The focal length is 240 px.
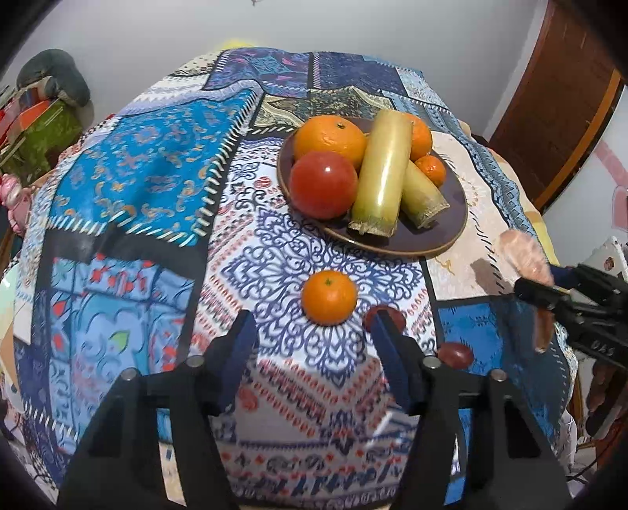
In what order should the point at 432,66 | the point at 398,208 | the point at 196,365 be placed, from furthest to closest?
the point at 432,66 > the point at 398,208 > the point at 196,365

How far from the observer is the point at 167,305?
0.411 ft

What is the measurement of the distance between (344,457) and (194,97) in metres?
0.452

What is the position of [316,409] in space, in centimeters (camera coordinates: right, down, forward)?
(0.1, 8.9, 11.7)

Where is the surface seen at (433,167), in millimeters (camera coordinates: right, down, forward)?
(117, -84, 207)

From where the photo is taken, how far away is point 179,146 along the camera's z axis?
0.209 metres

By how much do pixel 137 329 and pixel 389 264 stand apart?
186 mm

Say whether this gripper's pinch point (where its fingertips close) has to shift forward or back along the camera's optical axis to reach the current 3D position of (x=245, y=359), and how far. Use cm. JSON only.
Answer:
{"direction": "back", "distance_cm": 3.5}

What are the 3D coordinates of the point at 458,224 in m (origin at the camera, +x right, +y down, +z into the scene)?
(0.132, -0.026, 0.193)

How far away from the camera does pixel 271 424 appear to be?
10.6 cm

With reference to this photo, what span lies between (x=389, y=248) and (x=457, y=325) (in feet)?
0.266

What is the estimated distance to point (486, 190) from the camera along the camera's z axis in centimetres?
26.4

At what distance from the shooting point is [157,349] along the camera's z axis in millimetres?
108

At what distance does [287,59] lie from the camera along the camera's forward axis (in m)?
0.413

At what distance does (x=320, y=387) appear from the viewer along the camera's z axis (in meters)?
0.125

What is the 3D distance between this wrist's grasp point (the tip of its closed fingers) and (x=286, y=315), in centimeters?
2.5

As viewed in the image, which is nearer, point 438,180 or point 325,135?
point 325,135

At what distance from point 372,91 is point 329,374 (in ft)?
1.557

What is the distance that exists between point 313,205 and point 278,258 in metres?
0.043

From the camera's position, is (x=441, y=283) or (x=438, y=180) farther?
(x=438, y=180)

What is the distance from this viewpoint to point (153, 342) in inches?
4.37

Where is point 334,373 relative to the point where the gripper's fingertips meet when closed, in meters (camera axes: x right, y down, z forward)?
(0.012, 0.037, 0.000)

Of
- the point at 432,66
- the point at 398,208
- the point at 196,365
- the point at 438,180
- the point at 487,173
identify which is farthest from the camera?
the point at 432,66

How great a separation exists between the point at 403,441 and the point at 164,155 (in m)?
0.302

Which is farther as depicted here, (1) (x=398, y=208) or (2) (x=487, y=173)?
(2) (x=487, y=173)

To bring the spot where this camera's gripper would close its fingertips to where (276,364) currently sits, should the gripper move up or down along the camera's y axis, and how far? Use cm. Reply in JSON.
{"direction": "down", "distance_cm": 3.1}

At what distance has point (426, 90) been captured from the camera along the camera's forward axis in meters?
0.428
